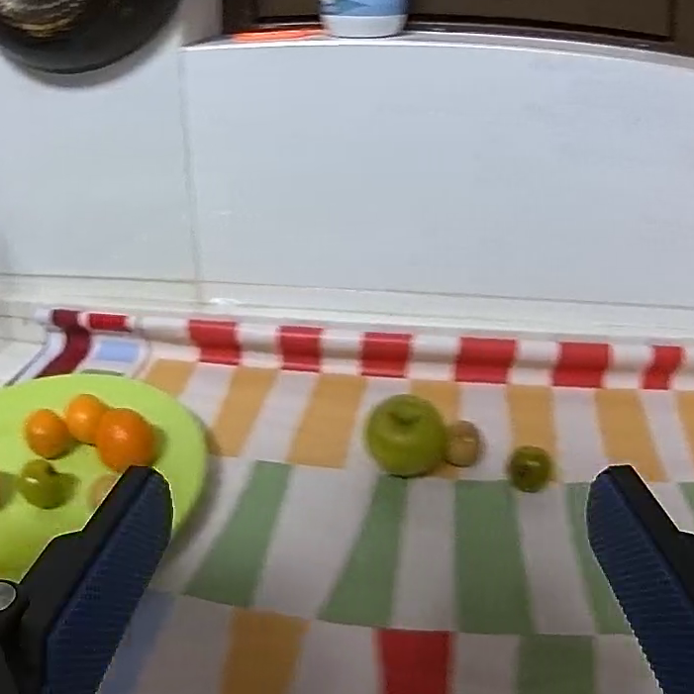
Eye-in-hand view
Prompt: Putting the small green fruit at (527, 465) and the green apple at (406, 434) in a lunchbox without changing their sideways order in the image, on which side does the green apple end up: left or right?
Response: Left.

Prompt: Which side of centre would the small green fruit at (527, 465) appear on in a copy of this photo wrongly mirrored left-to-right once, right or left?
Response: Left.

